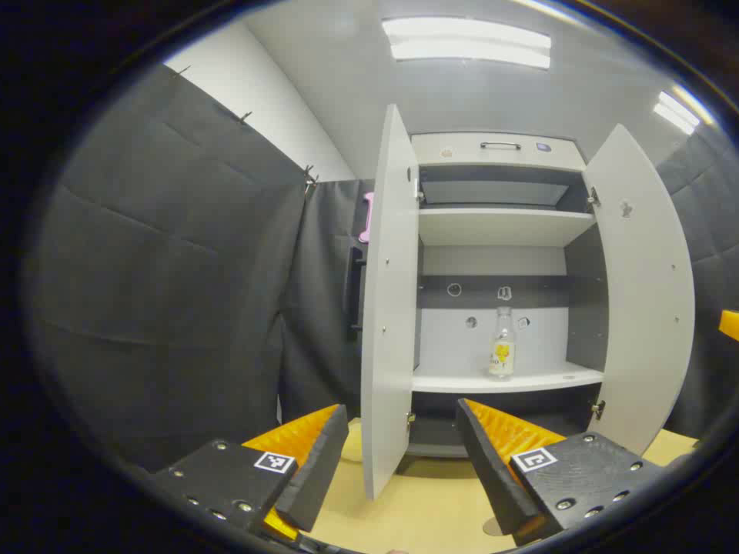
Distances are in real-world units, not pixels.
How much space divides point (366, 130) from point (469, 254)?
2.11 m

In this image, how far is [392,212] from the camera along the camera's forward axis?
0.35m

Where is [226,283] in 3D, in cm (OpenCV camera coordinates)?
(-55.6, 2.5, 84.0)

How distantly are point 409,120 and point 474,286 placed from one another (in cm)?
202.1

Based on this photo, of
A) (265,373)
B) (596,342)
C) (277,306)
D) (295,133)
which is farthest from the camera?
(295,133)

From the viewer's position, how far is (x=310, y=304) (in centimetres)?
111.2

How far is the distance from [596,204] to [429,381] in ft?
2.22

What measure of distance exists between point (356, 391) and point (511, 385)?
28.18 inches

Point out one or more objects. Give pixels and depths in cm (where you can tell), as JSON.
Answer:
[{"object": "wooden table", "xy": [417, 508]}, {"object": "small round disc", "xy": [493, 526]}, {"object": "white cabinet", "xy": [503, 227], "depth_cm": 60.6}, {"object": "clear bottle", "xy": [501, 345]}]

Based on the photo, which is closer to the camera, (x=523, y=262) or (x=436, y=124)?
(x=523, y=262)

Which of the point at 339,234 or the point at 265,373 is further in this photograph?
the point at 339,234

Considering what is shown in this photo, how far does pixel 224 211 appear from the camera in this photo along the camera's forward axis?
83.3cm

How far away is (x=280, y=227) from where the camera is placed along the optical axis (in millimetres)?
1150

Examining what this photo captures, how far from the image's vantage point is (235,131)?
812 millimetres

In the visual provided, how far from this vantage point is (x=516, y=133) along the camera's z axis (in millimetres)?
525

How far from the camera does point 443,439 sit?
512mm

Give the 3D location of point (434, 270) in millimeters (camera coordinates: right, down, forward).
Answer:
(224, -26, 830)

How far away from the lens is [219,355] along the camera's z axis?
0.75 m
